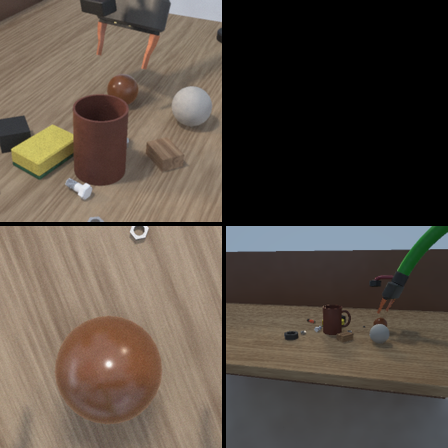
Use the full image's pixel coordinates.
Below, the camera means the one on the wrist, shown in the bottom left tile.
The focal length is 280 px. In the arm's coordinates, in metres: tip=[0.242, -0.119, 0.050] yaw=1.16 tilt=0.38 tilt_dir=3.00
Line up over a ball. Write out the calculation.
Ball: pixel (108, 370)
Spot straight below the gripper: (124, 387)
Offset right in the image ≈ -0.007 m
Offset up in the image ≈ 0.008 m
Image right, in the arm's axes = (cos(yaw), sin(yaw)) = (cos(1.16), sin(1.16)) = (0.399, 0.917)
Image up, in the arm's axes = (-sin(yaw), cos(yaw)) = (-0.917, 0.399)
Move = offset right × image right + offset up × image up = -0.007 × (0.399, 0.917) + 0.008 × (-0.917, 0.399) = (-0.010, -0.003) m
New position = tip + move = (0.242, -0.119) + (-0.010, -0.003) = (0.232, -0.122) m
Distance to move = √((-0.010)² + (-0.003)²) = 0.010 m
Lined up already (within 0.02 m)? 0.010 < 0.02, so yes
